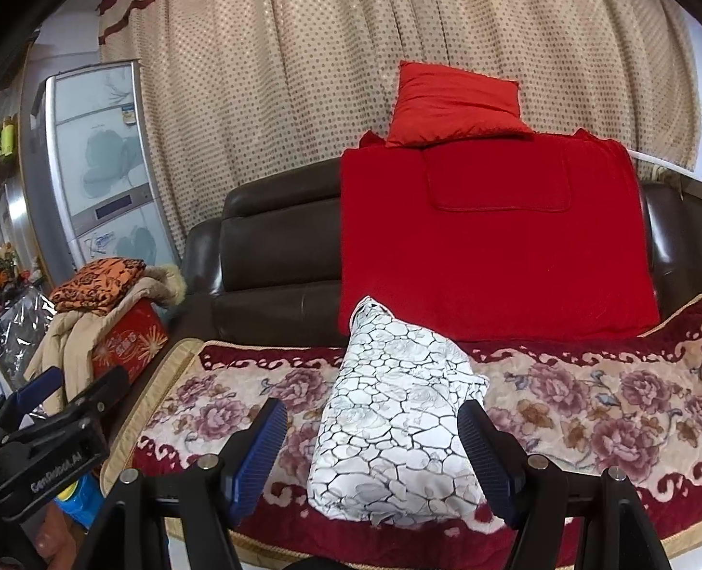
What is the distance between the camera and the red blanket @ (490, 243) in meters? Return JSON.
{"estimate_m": 0.632}
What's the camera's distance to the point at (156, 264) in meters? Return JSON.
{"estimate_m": 1.068}
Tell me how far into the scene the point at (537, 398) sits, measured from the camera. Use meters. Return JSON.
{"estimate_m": 0.380}
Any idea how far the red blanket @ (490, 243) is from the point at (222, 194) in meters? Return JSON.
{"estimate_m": 0.973}
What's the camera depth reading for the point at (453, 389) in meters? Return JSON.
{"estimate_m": 0.392}
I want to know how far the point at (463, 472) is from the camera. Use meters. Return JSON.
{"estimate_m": 0.275}
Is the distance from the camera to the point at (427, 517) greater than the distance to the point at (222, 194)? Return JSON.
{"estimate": false}
